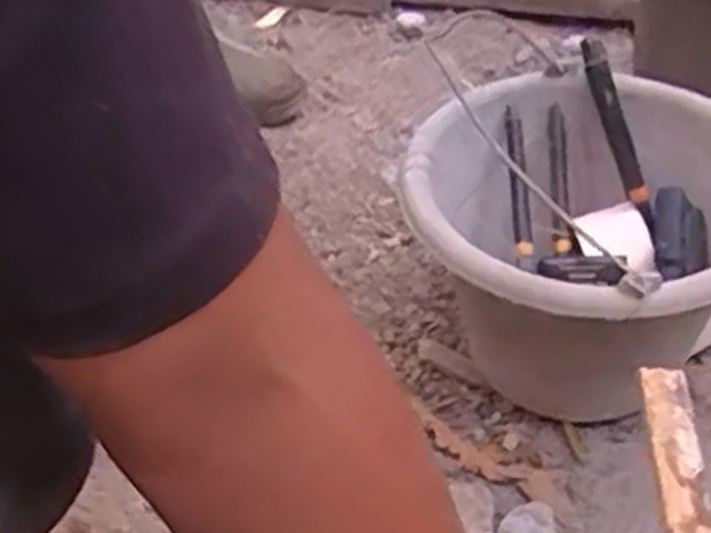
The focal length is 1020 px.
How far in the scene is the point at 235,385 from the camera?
10.74 inches

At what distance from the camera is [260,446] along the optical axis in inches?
10.91

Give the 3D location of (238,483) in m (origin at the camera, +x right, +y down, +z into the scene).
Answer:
(-0.031, 0.060, 0.278)

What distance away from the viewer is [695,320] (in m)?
0.63

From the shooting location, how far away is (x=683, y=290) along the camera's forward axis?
0.58 metres

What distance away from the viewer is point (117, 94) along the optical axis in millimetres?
234

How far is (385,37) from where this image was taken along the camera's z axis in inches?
49.43

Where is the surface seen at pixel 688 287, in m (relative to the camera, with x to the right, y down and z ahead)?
(0.194, 0.012, 0.578)

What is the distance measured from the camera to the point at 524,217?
73.3 cm

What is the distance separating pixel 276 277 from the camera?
0.27 meters

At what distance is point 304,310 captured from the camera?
0.28 metres

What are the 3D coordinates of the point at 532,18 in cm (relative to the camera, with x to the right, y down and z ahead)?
(21.6, -29.1, 125.0)
